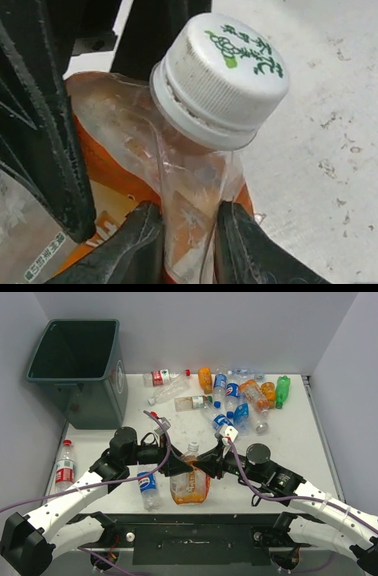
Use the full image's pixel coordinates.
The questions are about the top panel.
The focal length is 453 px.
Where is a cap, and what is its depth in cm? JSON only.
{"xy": [226, 73], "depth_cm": 10.0}
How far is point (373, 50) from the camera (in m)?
0.470
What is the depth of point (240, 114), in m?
0.106
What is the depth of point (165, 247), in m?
0.121
